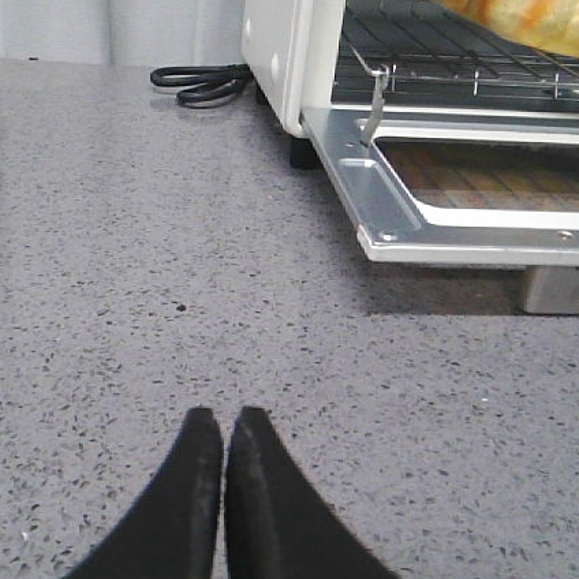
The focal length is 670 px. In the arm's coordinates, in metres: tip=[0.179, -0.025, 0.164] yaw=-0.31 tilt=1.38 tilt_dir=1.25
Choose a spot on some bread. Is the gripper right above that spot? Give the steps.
Bread: pixel (575, 11)
Going straight down, the gripper lands: below the picture
Offset right in the picture ≈ 0.190 m
Offset up in the picture ≈ 0.305 m
Picture right, in the arm's axes = (cos(yaw), sin(yaw)) = (cos(-0.31), sin(-0.31)) = (0.952, -0.305)
Picture up, in the arm's axes = (-sin(yaw), cos(yaw)) = (0.305, 0.952)
Move = offset right × picture right + offset up × picture up = 0.190 × (0.952, -0.305) + 0.305 × (0.305, 0.952) = (0.274, 0.232) m
New position = tip + move = (0.179, -0.025) + (0.274, 0.232) = (0.453, 0.207) m
Length of the move = √(0.274² + 0.232²) = 0.359 m
Lined up (within 0.02 m)? 0.359 ≥ 0.02, so no
